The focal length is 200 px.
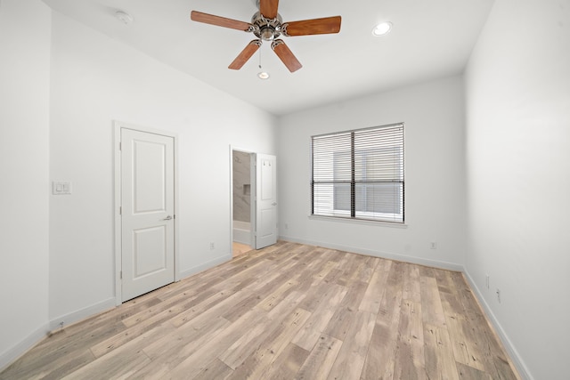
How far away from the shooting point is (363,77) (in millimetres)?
3258

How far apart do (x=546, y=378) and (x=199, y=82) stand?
455cm

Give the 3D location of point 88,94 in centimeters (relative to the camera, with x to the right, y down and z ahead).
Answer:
(-209, -101, 218)

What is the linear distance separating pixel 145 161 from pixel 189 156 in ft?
2.06

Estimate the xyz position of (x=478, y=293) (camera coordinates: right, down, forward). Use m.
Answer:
(2.27, 1.21, 2.40)

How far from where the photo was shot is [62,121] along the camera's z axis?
79.1 inches

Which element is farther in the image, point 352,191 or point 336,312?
point 352,191

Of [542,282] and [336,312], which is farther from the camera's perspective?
[336,312]

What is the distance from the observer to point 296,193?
486 centimetres

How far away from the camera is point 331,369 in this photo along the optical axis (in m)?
1.50

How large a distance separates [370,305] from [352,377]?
1.01 m

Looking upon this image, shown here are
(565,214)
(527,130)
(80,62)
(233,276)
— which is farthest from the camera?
(233,276)

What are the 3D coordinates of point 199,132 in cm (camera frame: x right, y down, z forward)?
(-137, -93, 329)

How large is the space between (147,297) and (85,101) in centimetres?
233

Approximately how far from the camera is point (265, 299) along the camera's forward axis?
2.46 meters

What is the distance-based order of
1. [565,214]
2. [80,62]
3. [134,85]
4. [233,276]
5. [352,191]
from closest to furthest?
[565,214], [80,62], [134,85], [233,276], [352,191]

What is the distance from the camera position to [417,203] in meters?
3.54

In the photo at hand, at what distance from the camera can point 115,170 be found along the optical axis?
7.72ft

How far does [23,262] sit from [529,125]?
4.01 meters

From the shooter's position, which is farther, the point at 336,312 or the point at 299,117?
the point at 299,117

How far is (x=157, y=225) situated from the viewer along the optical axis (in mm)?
2760

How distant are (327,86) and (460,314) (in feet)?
11.7

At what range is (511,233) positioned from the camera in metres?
1.65
